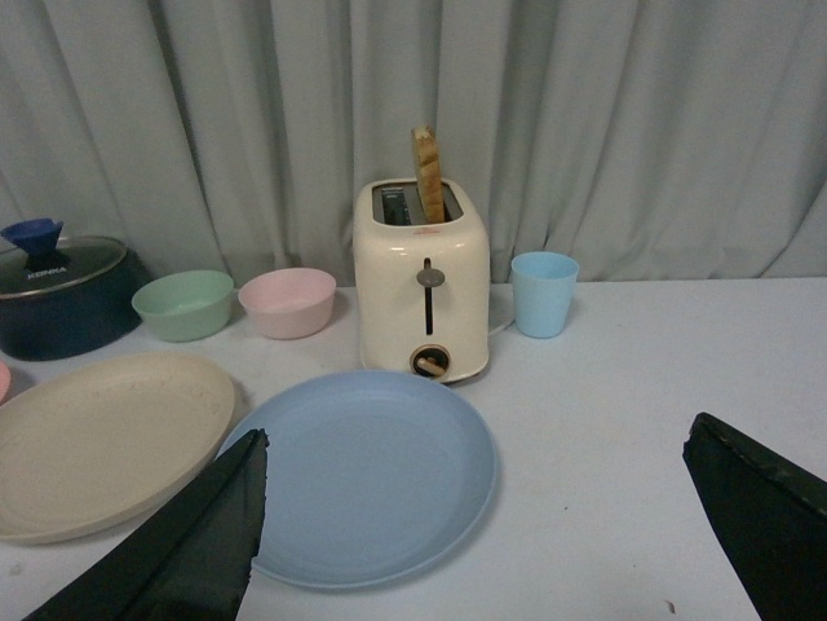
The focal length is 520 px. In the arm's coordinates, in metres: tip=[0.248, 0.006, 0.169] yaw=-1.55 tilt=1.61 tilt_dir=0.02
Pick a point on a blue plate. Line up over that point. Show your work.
Blue plate: at (368, 472)
Spot straight below the gripper: below the image
Offset right in the image ≈ -0.053 m
Offset up in the image ≈ 0.239 m
Image right, in the arm's axes = (cos(yaw), sin(yaw)) = (cos(-1.55), sin(-1.55)) = (0.021, -1.000)
Image up, in the arm's axes = (-sin(yaw), cos(yaw)) = (1.000, 0.021)
Move = offset right * image right + offset up * image up = -0.053 * (0.021, -1.000) + 0.239 * (1.000, 0.021) = (0.238, 0.058) m
New position = tip + move = (0.248, 0.006) + (0.238, 0.058) = (0.486, 0.064) m
Distance to move = sqrt(0.238^2 + 0.058^2) = 0.245 m
Lined up to begin with (within 0.02 m)? 0.245 >= 0.02, so no
